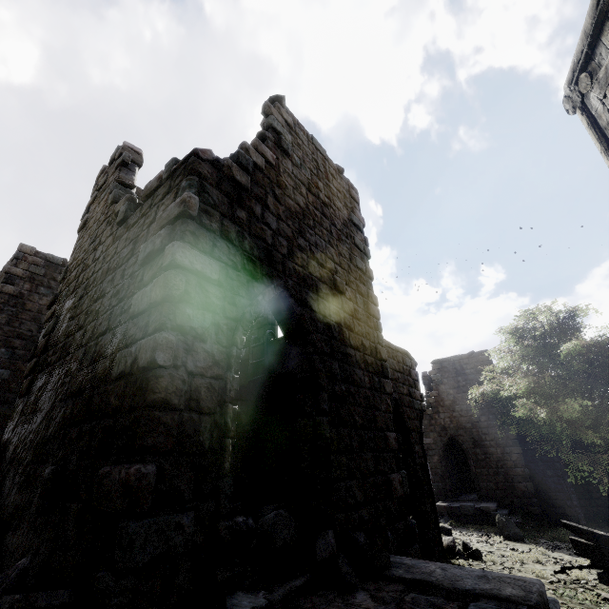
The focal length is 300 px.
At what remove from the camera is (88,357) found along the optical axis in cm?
462

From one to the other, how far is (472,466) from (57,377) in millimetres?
24472

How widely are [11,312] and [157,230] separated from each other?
12.7m

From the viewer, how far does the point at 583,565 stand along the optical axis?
7.91m

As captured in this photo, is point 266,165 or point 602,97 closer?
point 602,97

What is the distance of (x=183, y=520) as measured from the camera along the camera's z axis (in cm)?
288

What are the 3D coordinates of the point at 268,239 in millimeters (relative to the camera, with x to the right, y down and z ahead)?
(-644, -1176, 5492)

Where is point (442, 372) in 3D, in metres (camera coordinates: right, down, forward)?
(10.96, 5.42, 24.27)

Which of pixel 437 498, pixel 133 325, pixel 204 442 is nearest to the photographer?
pixel 204 442

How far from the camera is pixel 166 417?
10.1ft

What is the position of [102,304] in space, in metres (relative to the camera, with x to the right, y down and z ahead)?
(-3.35, 0.01, 5.04)

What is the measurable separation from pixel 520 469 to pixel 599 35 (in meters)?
23.4

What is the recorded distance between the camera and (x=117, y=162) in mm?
8281

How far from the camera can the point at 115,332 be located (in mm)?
4203

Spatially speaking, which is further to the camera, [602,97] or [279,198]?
[279,198]

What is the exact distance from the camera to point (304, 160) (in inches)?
311

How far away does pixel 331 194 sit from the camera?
8648mm

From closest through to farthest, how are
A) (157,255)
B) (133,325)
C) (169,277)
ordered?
(169,277) < (133,325) < (157,255)

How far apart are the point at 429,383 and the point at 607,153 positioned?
27405 mm

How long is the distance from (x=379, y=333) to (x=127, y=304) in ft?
19.5

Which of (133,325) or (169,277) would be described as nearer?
(169,277)

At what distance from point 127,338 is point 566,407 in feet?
54.5

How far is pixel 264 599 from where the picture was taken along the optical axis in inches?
127
